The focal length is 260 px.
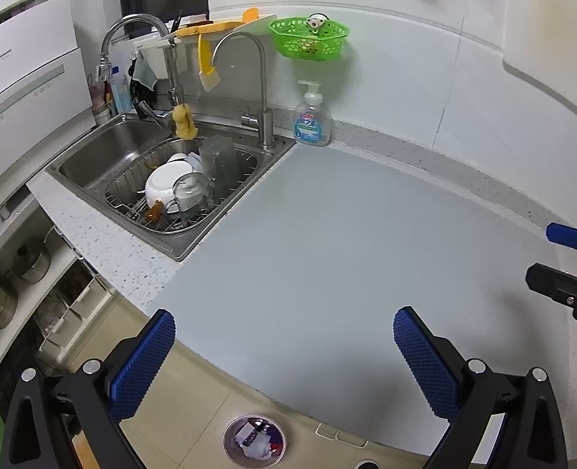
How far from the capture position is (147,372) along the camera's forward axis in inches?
2.99

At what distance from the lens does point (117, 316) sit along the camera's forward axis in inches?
43.82

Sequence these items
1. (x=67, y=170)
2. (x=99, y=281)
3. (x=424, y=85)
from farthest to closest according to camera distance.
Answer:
(x=99, y=281) → (x=67, y=170) → (x=424, y=85)

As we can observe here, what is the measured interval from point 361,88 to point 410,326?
54.2cm

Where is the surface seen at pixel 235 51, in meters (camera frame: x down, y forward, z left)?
(-0.471, 0.544, 0.132)

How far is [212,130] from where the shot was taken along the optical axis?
65.9cm

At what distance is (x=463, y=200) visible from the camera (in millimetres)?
476

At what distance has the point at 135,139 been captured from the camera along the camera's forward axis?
2.689 ft

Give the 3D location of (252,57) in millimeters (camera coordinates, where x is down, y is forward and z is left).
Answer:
(-441, 542, 88)

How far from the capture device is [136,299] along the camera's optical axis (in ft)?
1.048

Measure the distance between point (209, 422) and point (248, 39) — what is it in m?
1.301

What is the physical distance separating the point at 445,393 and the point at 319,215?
15.05 inches

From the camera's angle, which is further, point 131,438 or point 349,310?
point 131,438

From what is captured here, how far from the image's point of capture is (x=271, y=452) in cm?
70.6

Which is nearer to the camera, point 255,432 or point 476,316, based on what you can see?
point 476,316

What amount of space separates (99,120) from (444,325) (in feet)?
3.966

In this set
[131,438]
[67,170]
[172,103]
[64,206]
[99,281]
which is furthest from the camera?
[99,281]

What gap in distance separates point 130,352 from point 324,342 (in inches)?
10.12

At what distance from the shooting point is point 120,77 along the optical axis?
2.350 ft

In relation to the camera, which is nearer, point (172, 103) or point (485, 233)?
point (485, 233)

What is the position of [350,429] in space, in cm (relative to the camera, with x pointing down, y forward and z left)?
(21.0, 22.0, -6.9)

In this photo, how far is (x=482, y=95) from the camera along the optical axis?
357mm

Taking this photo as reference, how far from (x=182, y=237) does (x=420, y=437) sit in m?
0.439
